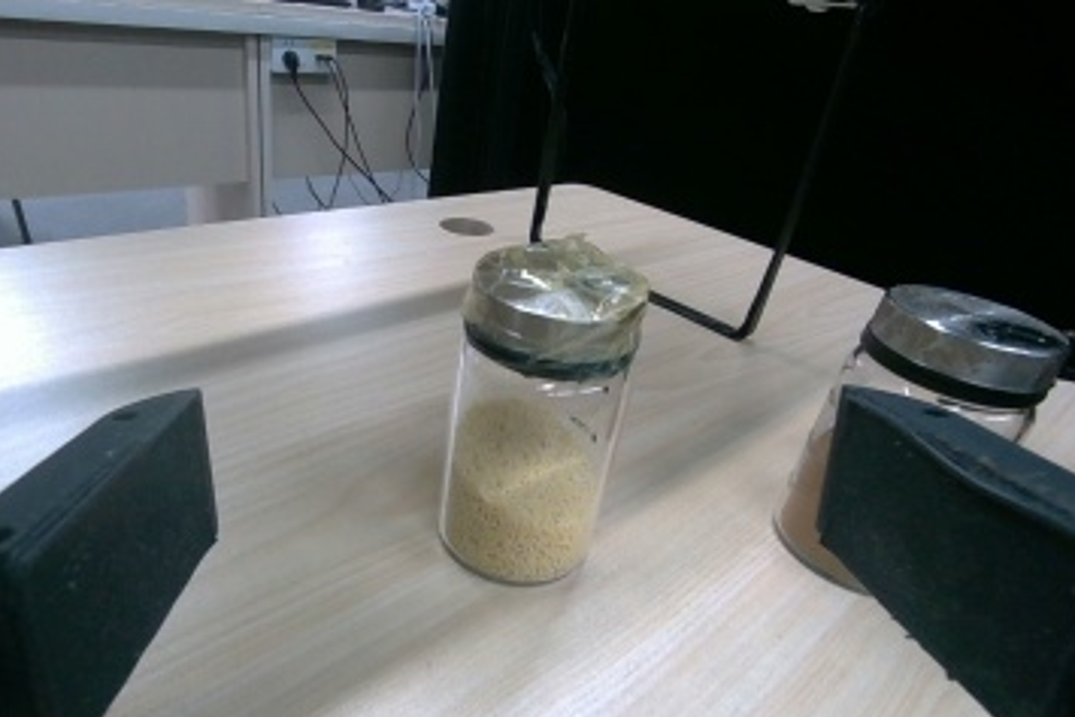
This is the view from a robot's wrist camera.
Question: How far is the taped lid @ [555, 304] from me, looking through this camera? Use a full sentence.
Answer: From the lens, the taped lid @ [555, 304] is about 7.4 inches away.

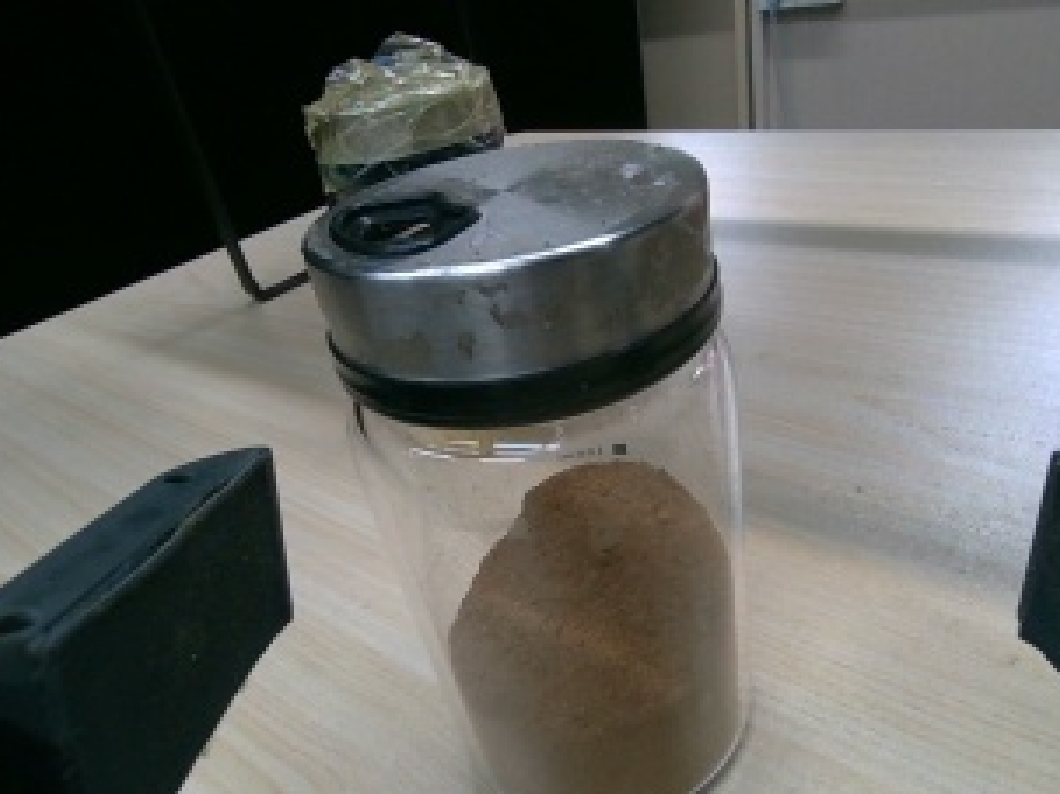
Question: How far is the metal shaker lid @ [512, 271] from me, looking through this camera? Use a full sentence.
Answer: From the lens, the metal shaker lid @ [512, 271] is about 3.2 inches away.

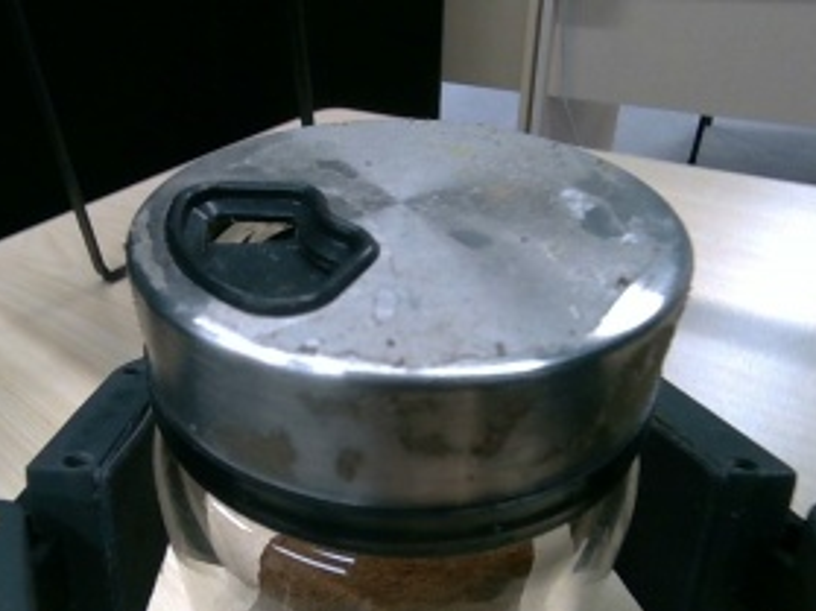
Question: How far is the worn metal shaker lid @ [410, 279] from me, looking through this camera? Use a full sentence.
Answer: From the lens, the worn metal shaker lid @ [410, 279] is about 2.4 inches away.

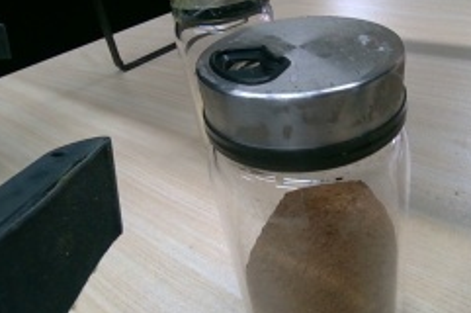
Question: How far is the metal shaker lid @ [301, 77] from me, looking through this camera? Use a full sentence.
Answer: From the lens, the metal shaker lid @ [301, 77] is about 3.8 inches away.

